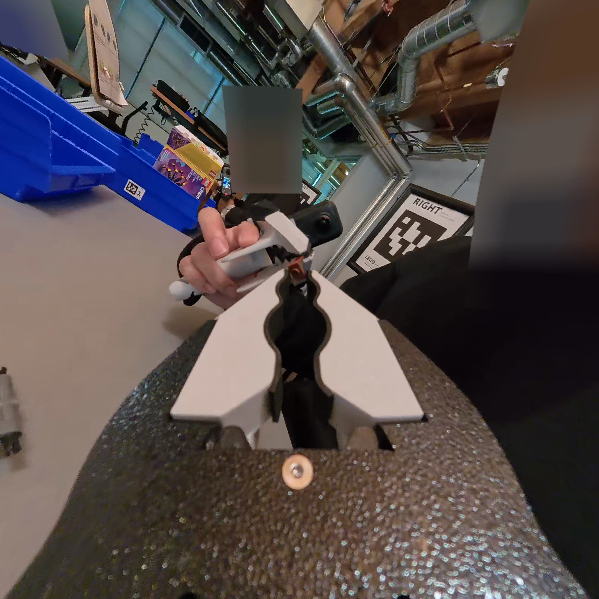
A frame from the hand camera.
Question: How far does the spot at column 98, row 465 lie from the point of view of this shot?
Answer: about 5.4 cm

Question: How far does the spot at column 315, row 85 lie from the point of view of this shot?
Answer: about 364.9 cm

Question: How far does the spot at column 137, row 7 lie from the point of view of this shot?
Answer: about 480.8 cm

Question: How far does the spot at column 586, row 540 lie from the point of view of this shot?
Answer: about 14.5 cm

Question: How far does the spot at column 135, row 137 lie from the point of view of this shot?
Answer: about 378.6 cm

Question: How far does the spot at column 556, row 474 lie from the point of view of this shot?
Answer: about 16.2 cm

